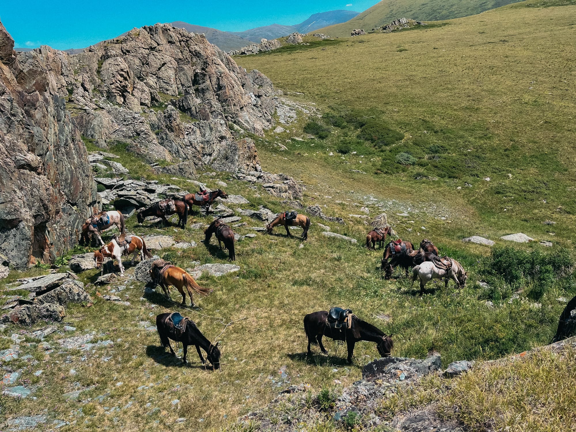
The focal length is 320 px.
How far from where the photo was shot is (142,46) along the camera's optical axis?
1577 inches

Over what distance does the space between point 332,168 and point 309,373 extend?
32152 mm

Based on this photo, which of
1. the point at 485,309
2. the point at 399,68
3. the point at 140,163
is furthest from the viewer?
the point at 399,68

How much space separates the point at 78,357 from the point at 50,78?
26867 millimetres

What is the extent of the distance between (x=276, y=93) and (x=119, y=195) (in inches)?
1722

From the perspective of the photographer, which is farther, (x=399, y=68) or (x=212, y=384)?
(x=399, y=68)

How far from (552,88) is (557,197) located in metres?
31.5

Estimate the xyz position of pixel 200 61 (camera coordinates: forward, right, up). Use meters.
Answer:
(42.78, -11.68, 20.59)

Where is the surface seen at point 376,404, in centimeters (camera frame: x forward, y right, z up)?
(614, 169, -360)

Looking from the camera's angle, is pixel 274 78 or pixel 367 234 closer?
pixel 367 234

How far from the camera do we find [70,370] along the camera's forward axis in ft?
28.8

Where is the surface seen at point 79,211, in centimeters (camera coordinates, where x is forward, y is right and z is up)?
(1652, -1073, 24)

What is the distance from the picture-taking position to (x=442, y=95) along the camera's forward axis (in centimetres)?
5469

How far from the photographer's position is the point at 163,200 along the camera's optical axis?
62.5 ft

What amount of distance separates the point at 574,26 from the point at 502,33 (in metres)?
13.9

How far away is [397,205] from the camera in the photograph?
30.5 m

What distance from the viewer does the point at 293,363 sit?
31.3 ft

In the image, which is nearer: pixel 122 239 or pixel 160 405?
pixel 160 405

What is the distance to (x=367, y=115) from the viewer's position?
164 feet

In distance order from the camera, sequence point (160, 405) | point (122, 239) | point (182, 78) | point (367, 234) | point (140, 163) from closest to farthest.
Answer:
1. point (160, 405)
2. point (122, 239)
3. point (367, 234)
4. point (140, 163)
5. point (182, 78)

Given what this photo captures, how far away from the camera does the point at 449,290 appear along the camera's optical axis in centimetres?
1355

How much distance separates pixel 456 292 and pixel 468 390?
28.5 ft

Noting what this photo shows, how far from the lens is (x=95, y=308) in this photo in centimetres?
1171
